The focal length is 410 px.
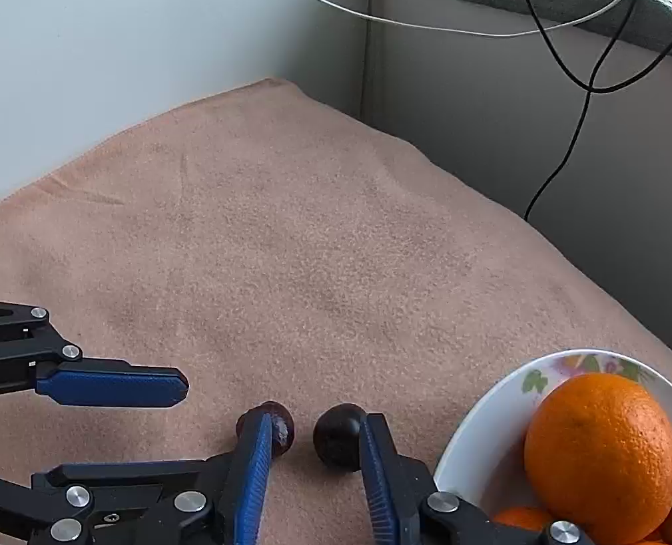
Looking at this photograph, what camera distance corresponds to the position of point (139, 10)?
0.25 m

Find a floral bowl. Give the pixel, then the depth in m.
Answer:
(479, 412), 0.146 m

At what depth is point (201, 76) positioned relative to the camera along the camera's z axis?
1.100 feet

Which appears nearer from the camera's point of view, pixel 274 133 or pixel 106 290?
pixel 106 290

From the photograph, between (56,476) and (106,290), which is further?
(106,290)

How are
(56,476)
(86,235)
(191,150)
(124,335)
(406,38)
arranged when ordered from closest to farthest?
(56,476) → (124,335) → (86,235) → (191,150) → (406,38)

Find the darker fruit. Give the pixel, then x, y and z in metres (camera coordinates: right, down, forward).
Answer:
(338, 436), at (0.002, 0.063, 0.150)

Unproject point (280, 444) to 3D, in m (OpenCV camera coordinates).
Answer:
(-0.022, 0.068, 0.152)

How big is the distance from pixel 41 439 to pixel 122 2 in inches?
12.04

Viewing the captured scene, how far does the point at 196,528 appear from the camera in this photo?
65 millimetres

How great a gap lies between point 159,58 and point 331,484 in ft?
1.11

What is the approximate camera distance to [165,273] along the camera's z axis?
0.22 metres

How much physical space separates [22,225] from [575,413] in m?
0.35

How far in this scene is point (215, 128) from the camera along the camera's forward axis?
324mm

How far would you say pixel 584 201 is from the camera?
1.110 ft

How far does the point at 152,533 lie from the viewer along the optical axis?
0.06 metres

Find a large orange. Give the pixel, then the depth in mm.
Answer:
(601, 459), 100 mm

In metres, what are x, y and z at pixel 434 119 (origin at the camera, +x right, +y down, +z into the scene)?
(0.113, -0.177, 0.438)

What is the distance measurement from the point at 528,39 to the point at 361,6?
0.20 m

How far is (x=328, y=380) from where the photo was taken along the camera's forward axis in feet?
0.61

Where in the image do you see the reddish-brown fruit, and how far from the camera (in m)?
[282, 421], 0.156 m
